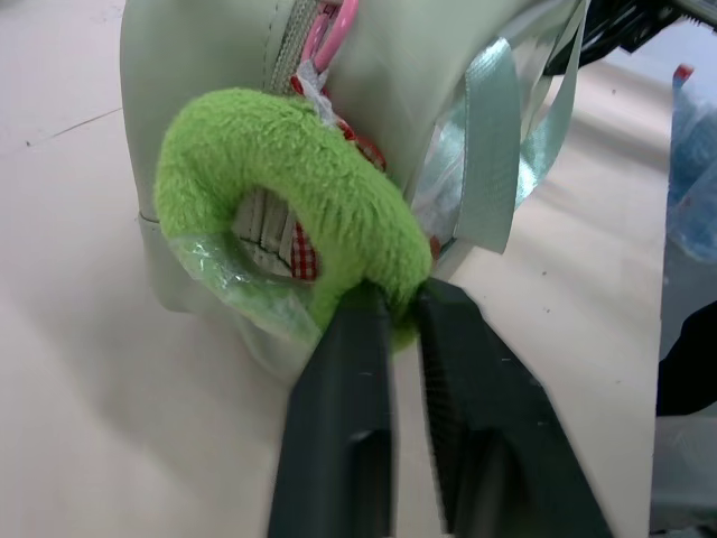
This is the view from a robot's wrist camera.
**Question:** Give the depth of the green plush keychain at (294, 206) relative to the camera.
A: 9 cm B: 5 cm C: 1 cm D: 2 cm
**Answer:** A

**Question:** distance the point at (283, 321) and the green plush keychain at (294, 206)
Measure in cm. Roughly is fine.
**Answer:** 3 cm

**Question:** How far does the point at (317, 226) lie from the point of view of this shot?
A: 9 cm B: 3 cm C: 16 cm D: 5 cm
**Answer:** A

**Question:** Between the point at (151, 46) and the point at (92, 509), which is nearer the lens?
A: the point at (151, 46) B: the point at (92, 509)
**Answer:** A

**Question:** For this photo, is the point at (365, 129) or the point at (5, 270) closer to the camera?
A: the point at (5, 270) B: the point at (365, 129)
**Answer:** B

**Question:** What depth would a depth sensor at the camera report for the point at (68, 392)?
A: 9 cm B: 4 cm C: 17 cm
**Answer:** C

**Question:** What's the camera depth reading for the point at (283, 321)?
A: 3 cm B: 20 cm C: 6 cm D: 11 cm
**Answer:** D

